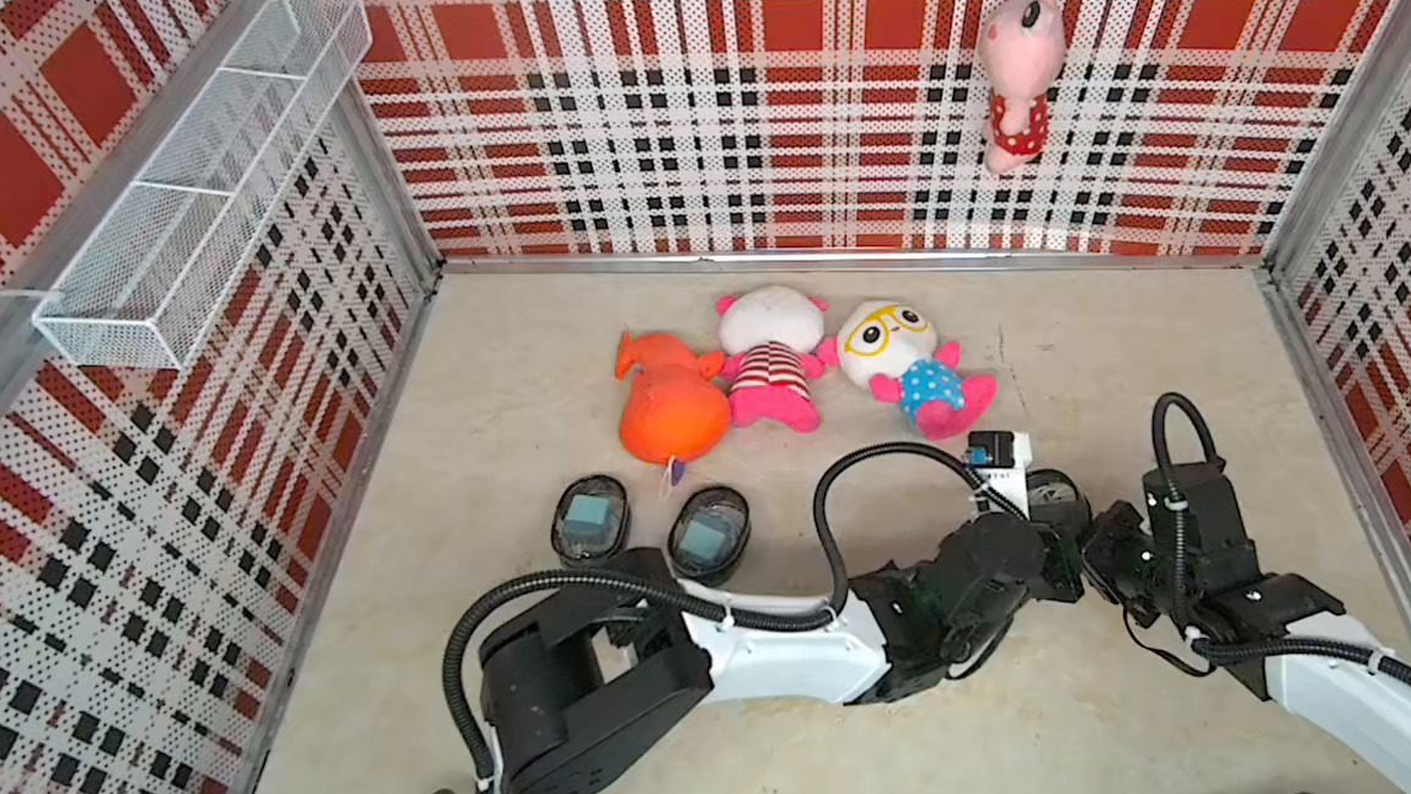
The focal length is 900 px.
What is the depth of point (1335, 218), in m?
1.162
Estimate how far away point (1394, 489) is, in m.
1.058
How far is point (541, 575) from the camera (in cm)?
46.9
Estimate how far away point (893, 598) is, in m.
0.671
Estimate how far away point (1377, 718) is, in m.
0.521
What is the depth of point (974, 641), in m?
0.669
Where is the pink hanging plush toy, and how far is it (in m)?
(1020, 43), 0.919 m
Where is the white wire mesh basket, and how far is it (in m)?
(251, 117), 0.838 m
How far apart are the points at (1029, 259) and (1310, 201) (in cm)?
36.5
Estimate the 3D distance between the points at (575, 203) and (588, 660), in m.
0.819
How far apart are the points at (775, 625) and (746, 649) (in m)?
0.030
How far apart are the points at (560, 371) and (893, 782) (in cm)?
61.2
